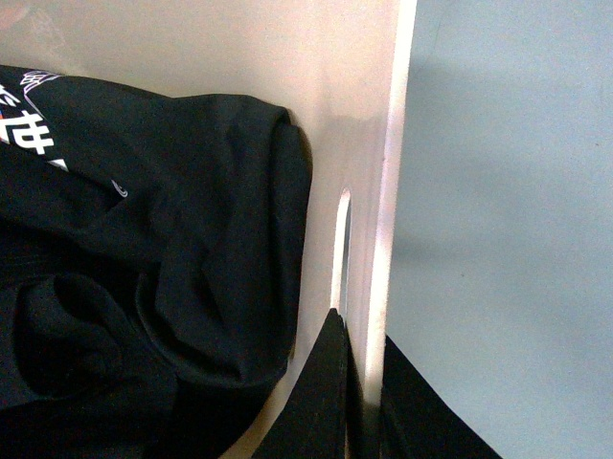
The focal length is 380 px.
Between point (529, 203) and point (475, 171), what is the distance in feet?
0.173

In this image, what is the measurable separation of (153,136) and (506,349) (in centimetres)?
30.3

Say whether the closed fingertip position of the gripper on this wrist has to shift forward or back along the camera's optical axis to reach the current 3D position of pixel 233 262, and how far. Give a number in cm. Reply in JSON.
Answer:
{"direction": "forward", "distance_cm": 10.5}

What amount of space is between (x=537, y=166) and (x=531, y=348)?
14.9 cm

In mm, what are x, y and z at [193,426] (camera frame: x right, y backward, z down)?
(-70, -236, 120)

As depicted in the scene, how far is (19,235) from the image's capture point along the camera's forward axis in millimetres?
233

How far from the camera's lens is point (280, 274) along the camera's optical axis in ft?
0.689

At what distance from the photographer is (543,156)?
0.313 meters

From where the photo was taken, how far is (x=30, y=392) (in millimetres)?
200

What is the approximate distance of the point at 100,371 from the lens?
24.1 centimetres

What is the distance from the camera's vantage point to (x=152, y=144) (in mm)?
216

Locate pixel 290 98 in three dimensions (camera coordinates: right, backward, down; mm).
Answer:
(-9, -214, -76)

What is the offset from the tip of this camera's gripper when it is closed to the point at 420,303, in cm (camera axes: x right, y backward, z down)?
(8.2, -20.0, 3.2)

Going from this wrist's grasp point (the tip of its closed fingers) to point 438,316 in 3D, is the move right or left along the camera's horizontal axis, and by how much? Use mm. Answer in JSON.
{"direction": "right", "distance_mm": 96}

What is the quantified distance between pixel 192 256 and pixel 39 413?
0.128 meters

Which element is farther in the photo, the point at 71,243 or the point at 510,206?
the point at 510,206

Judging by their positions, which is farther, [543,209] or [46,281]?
[543,209]

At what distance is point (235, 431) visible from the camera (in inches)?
9.43

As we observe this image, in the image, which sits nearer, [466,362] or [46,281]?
[46,281]

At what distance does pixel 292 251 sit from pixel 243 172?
2.05 inches

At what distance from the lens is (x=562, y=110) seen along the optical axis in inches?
12.43

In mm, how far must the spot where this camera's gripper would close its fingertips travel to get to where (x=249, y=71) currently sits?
170

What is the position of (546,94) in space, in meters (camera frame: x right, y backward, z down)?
(0.200, -0.315, -0.117)

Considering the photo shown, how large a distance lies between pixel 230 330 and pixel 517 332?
0.777 ft

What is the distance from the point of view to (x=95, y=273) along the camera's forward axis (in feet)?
0.792
